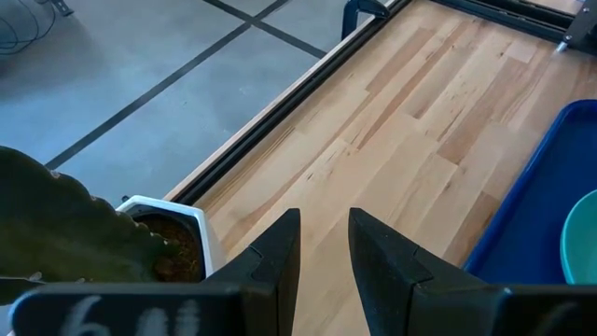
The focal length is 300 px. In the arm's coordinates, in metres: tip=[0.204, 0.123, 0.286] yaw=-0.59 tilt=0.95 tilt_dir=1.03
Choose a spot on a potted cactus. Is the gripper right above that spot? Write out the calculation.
Potted cactus: at (73, 241)
Where the gripper would land: (327, 328)
Error right in the image ≈ -0.148 m
Error up in the image ≈ 0.019 m
Image right, in the arm's axes = (cos(yaw), sin(yaw)) = (cos(-0.59), sin(-0.59)) = (0.831, -0.556)
Image up, in the arm's axes = (-sin(yaw), cos(yaw)) = (0.556, 0.831)
Move = error right × image right + error up × image up = -0.148 × (0.831, -0.556) + 0.019 × (0.556, 0.831) = (-0.112, 0.098) m
New position = tip + move = (0.204, 0.123) + (-0.112, 0.098) = (0.092, 0.221) m
Length of the move = √((-0.112)² + 0.098²) = 0.149 m
Lined up (within 0.02 m)? 0.149 ≥ 0.02, so no
